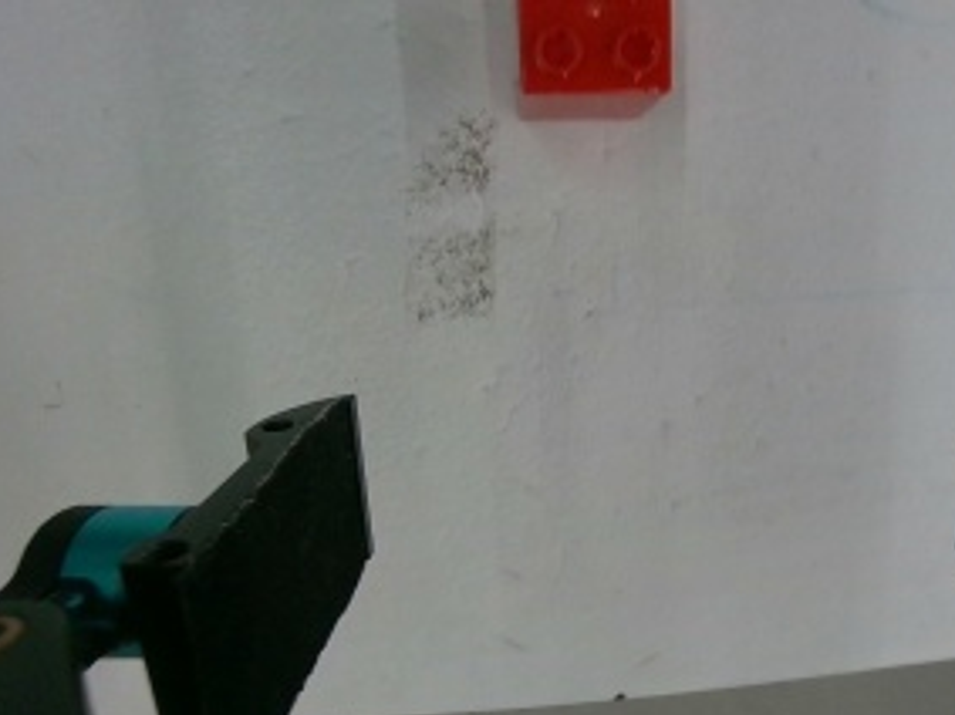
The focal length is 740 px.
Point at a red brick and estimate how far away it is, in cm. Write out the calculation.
Pixel: (598, 52)
Edge pixels: (521, 59), (669, 59)
Span in pixels = 669 - 521 = 148 px
Actual span ≈ 3.1 cm
Distance from the camera = focal length · actual span / span in pixels = 740 · 3.1 / 148 = 15.5 cm
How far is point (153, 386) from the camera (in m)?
0.20
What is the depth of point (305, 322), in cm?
19.6
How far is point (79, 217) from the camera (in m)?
0.18
